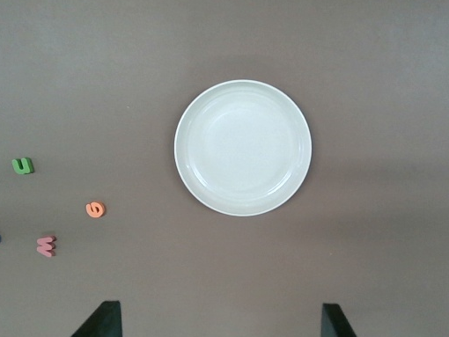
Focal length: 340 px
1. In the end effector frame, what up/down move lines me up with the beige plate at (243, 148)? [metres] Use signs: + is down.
-0.077
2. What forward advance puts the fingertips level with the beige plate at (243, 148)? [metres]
0.360
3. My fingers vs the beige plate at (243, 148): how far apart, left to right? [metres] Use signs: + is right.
0.009
